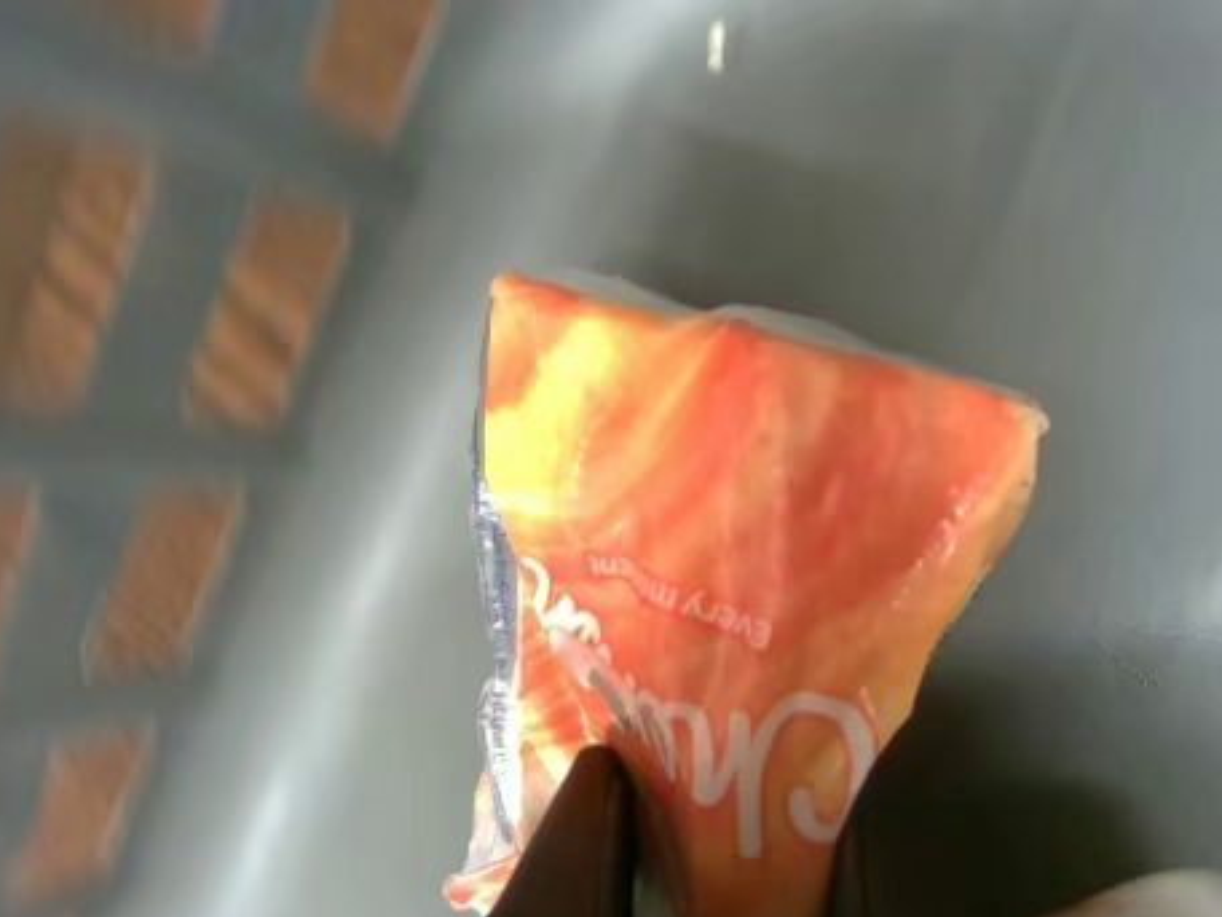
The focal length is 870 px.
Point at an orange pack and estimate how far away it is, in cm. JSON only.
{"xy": [751, 486], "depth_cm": 7.6}
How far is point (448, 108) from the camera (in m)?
0.099
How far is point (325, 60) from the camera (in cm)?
8.6
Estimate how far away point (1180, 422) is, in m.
0.087
